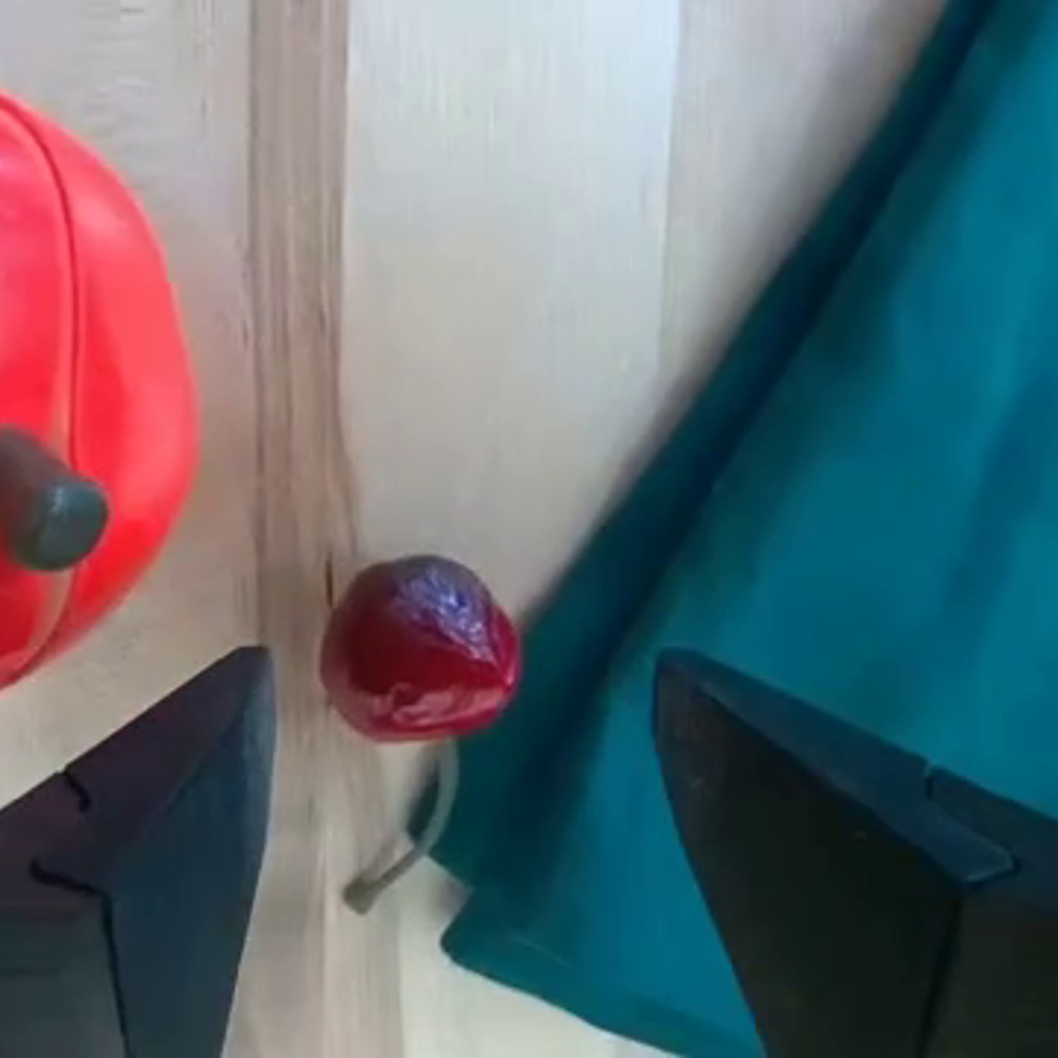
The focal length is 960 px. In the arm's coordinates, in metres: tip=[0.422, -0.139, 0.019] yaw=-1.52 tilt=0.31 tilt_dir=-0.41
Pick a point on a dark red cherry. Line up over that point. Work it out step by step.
Dark red cherry: at (418, 648)
Going straight down, the gripper lands at: (485, 683)
Gap right in the picture ~ -0.008 m
Gap up in the picture ~ 0.004 m
Picture right, in the arm's axes = (cos(yaw), sin(yaw)) = (cos(-1.52), sin(-1.52)) = (0.051, -0.999)
Picture up, in the arm's axes = (-sin(yaw), cos(yaw)) = (0.999, 0.051)
Move = gap right * picture right + gap up * picture up = -0.008 * (0.051, -0.999) + 0.004 * (0.999, 0.051) = (0.004, 0.008) m
New position = tip + move = (0.422, -0.139) + (0.004, 0.008) = (0.426, -0.131) m
Length of the move = sqrt(0.004**2 + 0.008**2) = 0.009 m
Lined up to begin with (within 0.02 m)? 0.009 < 0.02, so yes
